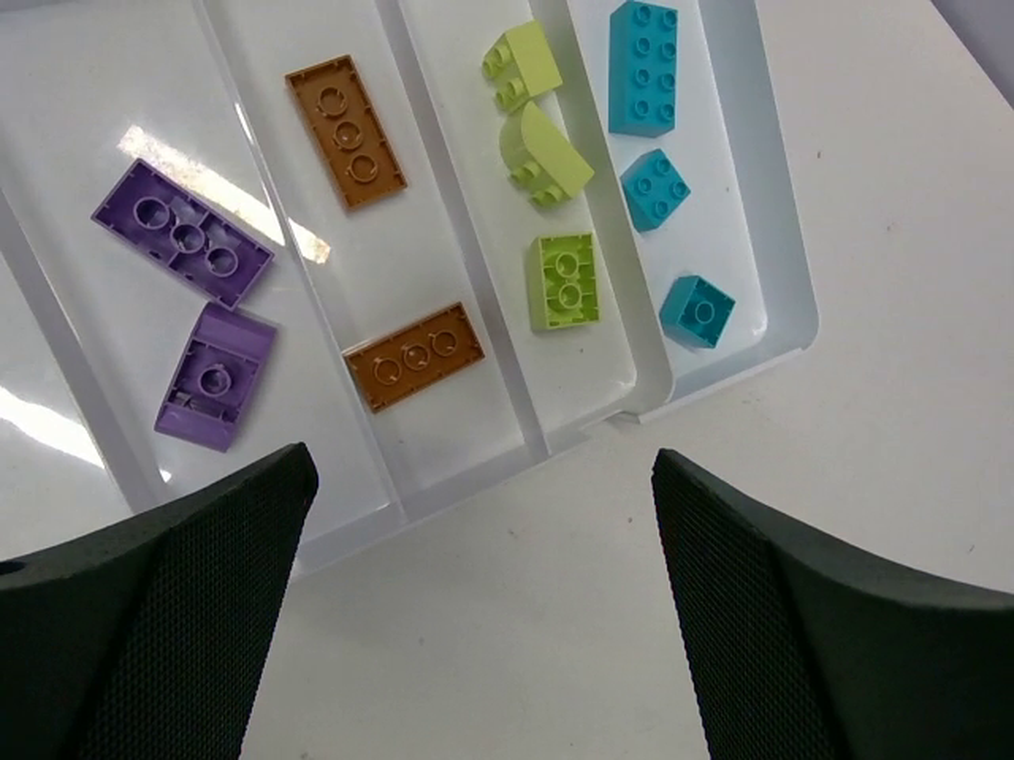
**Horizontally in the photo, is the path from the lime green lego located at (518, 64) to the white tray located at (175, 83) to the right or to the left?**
Left.

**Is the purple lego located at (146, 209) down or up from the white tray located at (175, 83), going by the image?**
Down.

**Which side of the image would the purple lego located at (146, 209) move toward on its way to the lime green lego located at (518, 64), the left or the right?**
Right.

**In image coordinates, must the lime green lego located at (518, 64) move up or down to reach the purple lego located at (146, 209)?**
Down.

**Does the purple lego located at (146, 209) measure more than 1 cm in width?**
Yes.

